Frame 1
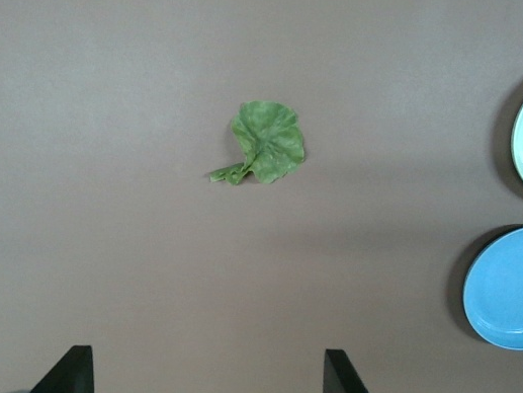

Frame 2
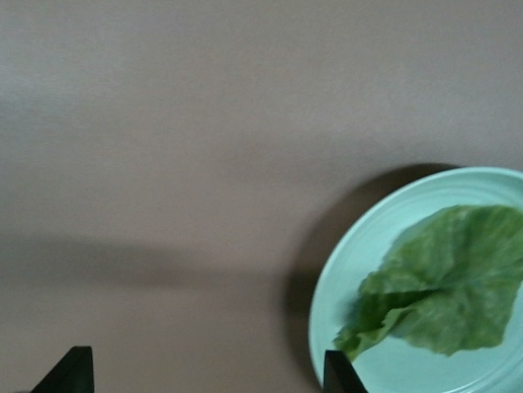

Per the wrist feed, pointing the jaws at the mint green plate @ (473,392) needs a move down.
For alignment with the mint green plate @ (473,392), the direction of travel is right.
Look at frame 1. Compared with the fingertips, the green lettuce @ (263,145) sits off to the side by 0.051m to the right.
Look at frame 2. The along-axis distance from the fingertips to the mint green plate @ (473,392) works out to 0.125m.
